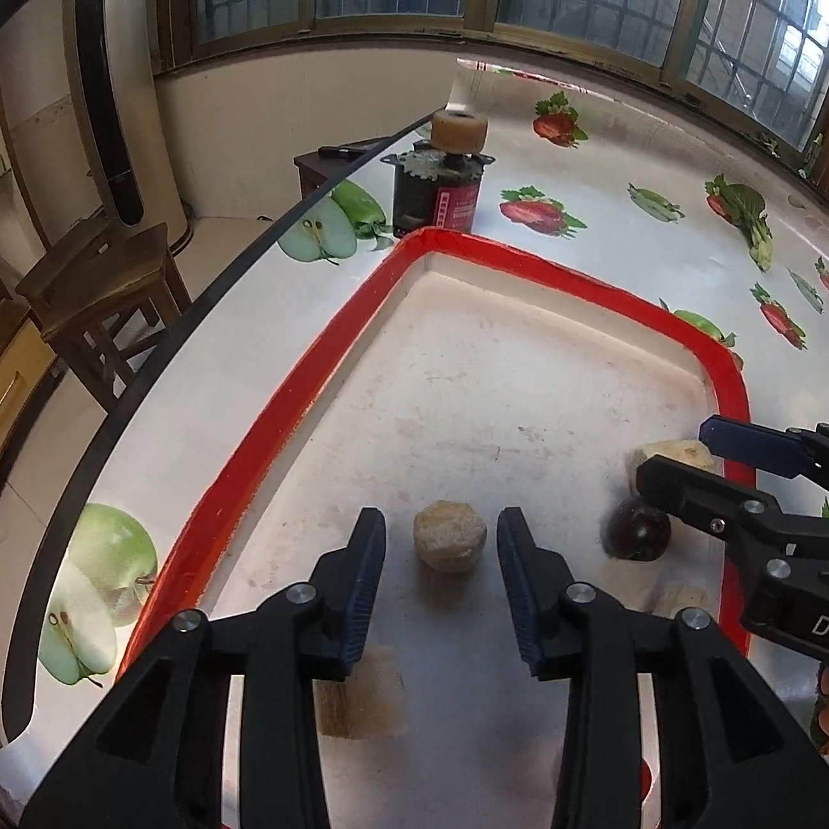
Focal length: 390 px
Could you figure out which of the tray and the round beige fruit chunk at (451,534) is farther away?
The tray
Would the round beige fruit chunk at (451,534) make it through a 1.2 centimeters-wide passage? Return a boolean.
False
